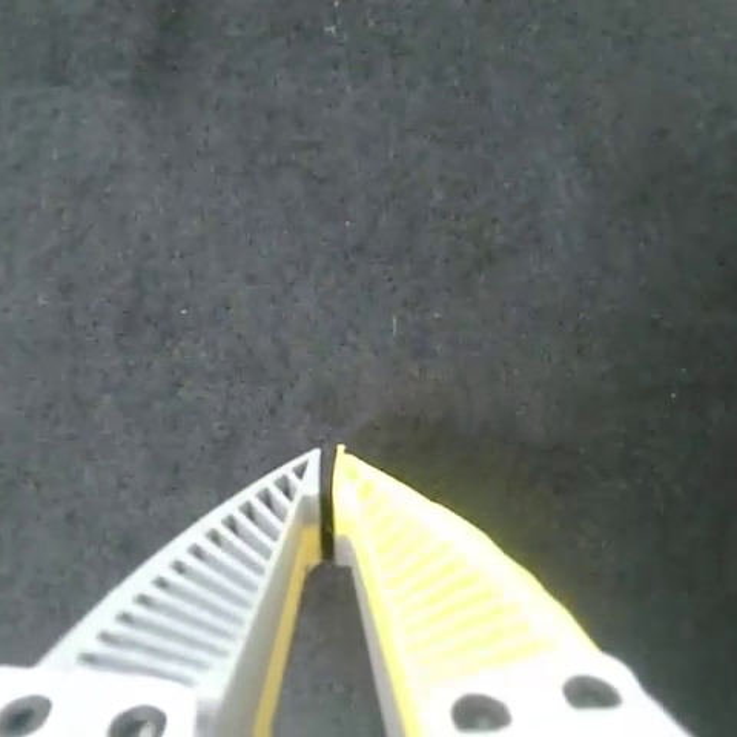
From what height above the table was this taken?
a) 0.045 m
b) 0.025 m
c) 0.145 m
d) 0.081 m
c
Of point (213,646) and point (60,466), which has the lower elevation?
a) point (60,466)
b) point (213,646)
a
